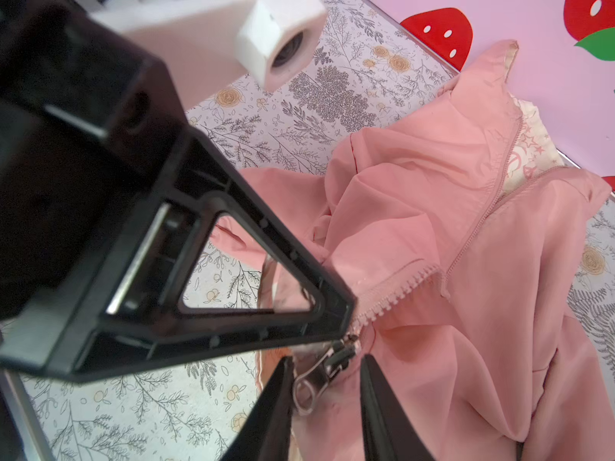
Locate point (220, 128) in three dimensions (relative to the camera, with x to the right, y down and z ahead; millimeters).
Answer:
(-132, -147, 405)

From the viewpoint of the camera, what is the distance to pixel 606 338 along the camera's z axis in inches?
12.16

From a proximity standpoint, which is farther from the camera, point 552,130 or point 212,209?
point 552,130

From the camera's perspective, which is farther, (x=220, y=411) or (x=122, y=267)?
(x=220, y=411)

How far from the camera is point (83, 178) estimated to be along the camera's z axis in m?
0.057

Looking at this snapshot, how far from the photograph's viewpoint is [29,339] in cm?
5.9

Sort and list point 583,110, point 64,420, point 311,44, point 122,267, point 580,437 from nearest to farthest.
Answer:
point 122,267, point 311,44, point 580,437, point 64,420, point 583,110

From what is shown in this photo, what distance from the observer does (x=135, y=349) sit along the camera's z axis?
68 mm

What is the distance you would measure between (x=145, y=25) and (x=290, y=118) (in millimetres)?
365

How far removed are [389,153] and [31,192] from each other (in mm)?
351

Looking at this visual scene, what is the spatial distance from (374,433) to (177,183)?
0.260ft

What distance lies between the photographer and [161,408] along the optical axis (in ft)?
0.922

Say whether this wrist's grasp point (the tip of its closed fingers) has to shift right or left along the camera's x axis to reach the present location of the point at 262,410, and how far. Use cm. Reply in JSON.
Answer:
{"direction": "left", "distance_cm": 1.9}

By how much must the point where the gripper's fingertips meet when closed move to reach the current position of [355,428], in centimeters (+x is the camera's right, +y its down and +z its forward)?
(1.3, 2.3, 0.4)

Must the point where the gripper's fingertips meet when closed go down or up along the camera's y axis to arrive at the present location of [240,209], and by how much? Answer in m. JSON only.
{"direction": "up", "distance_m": 0.055}

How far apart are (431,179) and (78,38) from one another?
0.351 m

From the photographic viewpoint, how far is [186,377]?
0.291m

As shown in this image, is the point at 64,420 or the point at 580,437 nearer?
the point at 580,437

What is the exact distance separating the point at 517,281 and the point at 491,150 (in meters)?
0.169

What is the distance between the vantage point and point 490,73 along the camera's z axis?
0.333 m

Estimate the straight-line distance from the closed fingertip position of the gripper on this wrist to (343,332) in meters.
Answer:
0.015

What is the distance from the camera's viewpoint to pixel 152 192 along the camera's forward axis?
0.221 ft

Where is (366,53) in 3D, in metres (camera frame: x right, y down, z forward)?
(0.112, -0.310, 0.471)

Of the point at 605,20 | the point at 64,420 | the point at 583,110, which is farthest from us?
the point at 583,110

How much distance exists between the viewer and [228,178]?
7.9 centimetres

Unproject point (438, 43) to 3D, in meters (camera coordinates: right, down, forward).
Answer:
(0.262, -0.349, 0.488)

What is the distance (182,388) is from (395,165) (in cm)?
35.2
